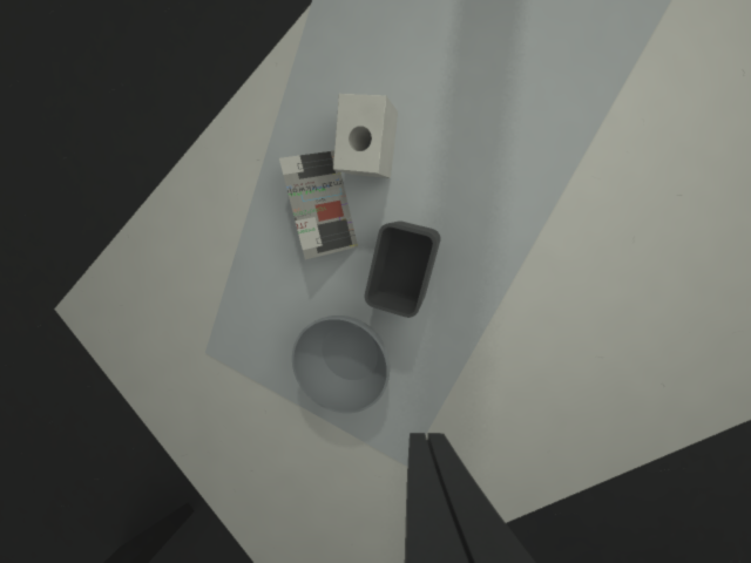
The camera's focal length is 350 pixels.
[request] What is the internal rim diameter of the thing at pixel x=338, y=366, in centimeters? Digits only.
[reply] 11.0
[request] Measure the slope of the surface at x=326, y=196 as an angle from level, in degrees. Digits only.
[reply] 37
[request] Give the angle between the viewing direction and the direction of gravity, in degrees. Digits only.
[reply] 18
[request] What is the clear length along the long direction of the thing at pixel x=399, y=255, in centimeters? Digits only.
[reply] 8.0
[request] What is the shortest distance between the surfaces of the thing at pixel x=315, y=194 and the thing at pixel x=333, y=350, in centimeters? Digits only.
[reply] 6.7
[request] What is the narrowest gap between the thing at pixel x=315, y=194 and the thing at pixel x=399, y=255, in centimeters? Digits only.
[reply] 3.2
